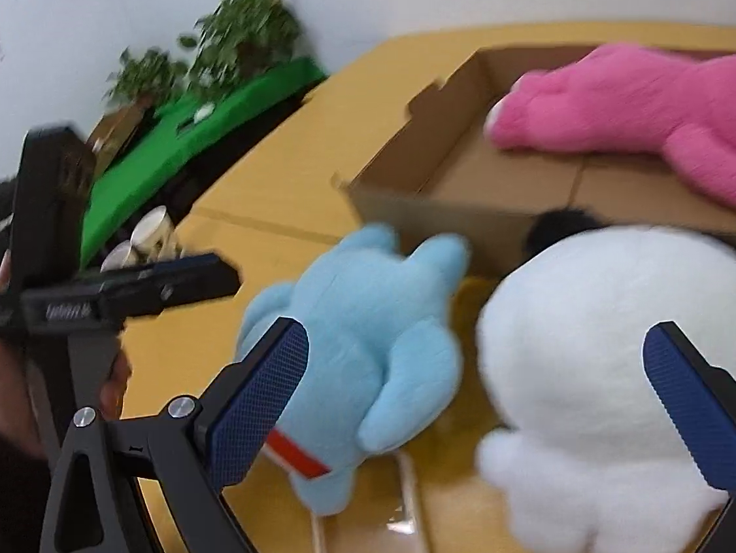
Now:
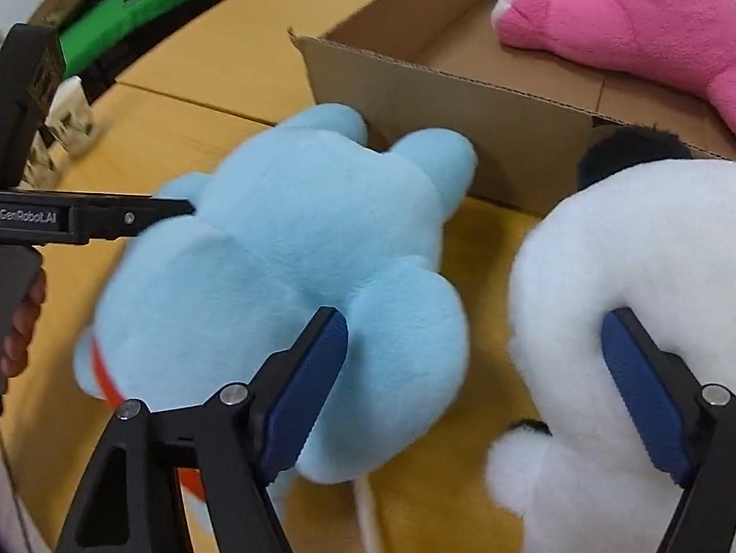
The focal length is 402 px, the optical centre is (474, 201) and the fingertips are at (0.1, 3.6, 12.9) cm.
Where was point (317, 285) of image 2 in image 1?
[370, 341]
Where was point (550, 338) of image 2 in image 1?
[494, 368]
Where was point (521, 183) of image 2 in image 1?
[503, 261]
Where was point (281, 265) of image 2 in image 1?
[347, 332]
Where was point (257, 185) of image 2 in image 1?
[326, 287]
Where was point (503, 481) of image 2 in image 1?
[489, 466]
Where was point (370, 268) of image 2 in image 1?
[400, 328]
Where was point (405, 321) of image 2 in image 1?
[416, 356]
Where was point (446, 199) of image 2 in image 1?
[449, 280]
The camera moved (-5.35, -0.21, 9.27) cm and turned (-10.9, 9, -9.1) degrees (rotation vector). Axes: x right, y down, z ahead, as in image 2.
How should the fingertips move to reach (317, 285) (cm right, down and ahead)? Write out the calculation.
Match in image 1: (370, 341)
Lens distortion: too large to triangulate
Depth by eye: about 13.0 cm
Right of the camera: about -5.4 cm
Down from the camera: about 2.9 cm
From the fingertips = (right, down, depth) - fingertips = (-5.4, 2.9, 13.0) - (0.1, 3.6, 12.9) = (-5.5, -0.7, 0.1) cm
Between the fingers? no
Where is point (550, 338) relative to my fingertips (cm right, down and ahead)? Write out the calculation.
Match in image 1: (494, 368)
Lens distortion: small
Without the rotation = (494, 368) rotated by (10.9, -9, 9.1) degrees = (412, 281)
Disparity in x = 412 - 550 = -138 px
Pixels from centre = 412 - 474 = -62 px
Depth = (focal length * move right - pixels from centre * move ahead) / disparity = (402 * (-5.35) - (-62) * 9.27) / (-138) = (-2150.7 - (-574.74)) / (-138) = -1575.96 / (-138) = 11.4 cm
Right of the camera: about 2.3 cm
Down from the camera: about 4.1 cm
From the fingertips = (right, down, depth) - fingertips = (2.3, 4.1, 11.4) - (0.1, 3.6, 12.9) = (2.2, 0.5, -1.5) cm
Between the fingers? maybe
